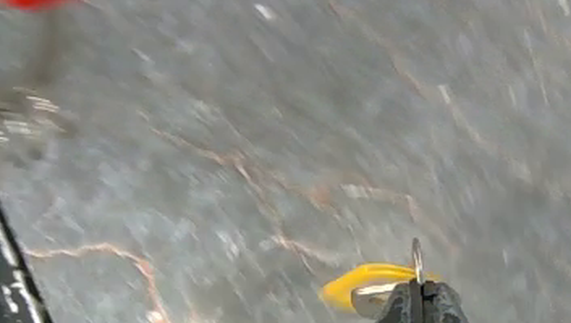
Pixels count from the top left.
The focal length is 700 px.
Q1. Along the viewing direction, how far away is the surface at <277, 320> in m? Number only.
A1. 0.313

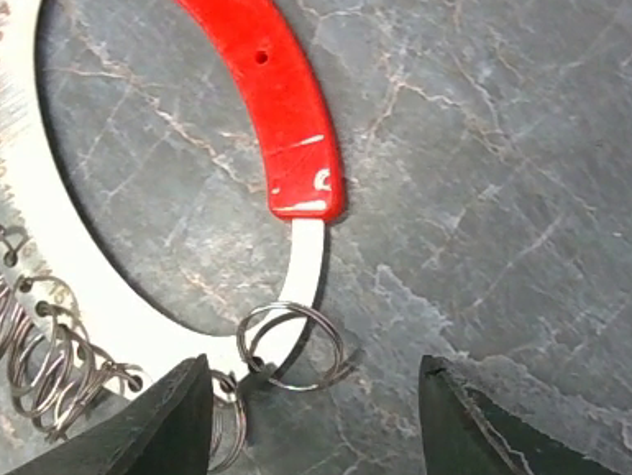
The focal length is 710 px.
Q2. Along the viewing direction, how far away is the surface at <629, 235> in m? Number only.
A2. 0.146

